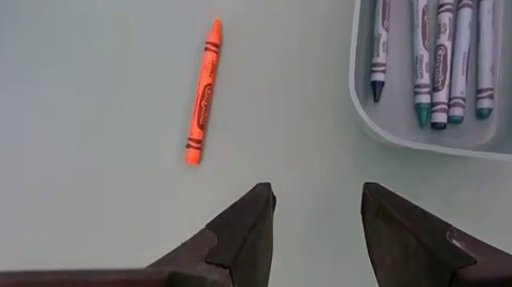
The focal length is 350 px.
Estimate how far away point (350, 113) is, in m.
0.204
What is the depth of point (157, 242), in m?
0.194
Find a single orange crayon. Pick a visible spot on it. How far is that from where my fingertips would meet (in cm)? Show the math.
Where the fingertips would meet: at (317, 200), depth ≈ 11.0 cm
Single orange crayon: at (202, 90), depth ≈ 20.4 cm
Ahead = object depth - fingertip depth = 20.4 - 11.0 = 9.4 cm
Right of the fingertips ≈ -5.8 cm
Down from the fingertips ≈ -4.8 cm
Straight-line distance = √(ahead² + right² + down²) = √(9.4² + (-5.8)² + (-4.8)²) = 12.0 cm
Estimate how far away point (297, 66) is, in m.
0.210
